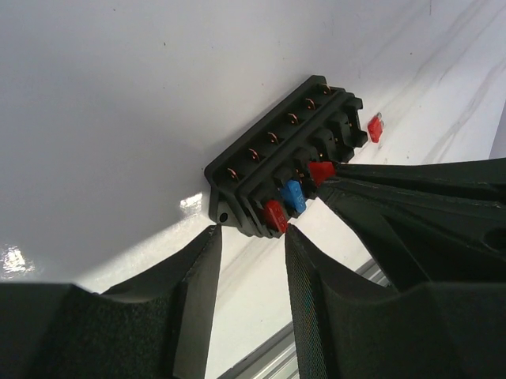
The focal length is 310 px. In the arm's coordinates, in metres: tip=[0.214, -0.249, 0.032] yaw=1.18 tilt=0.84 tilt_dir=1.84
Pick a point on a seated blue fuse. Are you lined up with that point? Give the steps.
Seated blue fuse: pixel (292, 193)
Where the gripper would land if lowered vertically: (224, 218)
Gap right in the picture ≈ 0.022 m
Gap up in the picture ≈ 0.015 m
Picture right, in the arm's axes = (cos(yaw), sin(yaw)) = (cos(1.18), sin(1.18)) = (0.381, 0.925)
Picture up, in the arm's axes = (-sin(yaw), cos(yaw)) = (-0.925, 0.381)
Move = gap right × picture right + gap up × picture up = 0.022 × (0.381, 0.925) + 0.015 × (-0.925, 0.381) = (-0.005, 0.026) m
Target = tip + move = (0.214, -0.249) + (-0.005, 0.026) = (0.209, -0.223) m
Distance to move = √((-0.005)² + 0.026²) = 0.026 m
Lined up (within 0.02 m)? 0.026 ≥ 0.02, so no
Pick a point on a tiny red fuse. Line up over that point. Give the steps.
Tiny red fuse: pixel (375, 126)
Where the gripper would land if lowered vertically: (224, 218)
Gap right in the picture ≈ 0.154 m
Gap up in the picture ≈ 0.026 m
Picture right, in the arm's axes = (cos(yaw), sin(yaw)) = (cos(1.18), sin(1.18)) = (0.381, 0.925)
Picture up, in the arm's axes = (-sin(yaw), cos(yaw)) = (-0.925, 0.381)
Move = gap right × picture right + gap up × picture up = 0.154 × (0.381, 0.925) + 0.026 × (-0.925, 0.381) = (0.035, 0.152) m
Target = tip + move = (0.214, -0.249) + (0.035, 0.152) = (0.249, -0.097) m
Distance to move = √(0.035² + 0.152²) = 0.156 m
Lined up to begin with (within 0.02 m)? 0.156 ≥ 0.02, so no
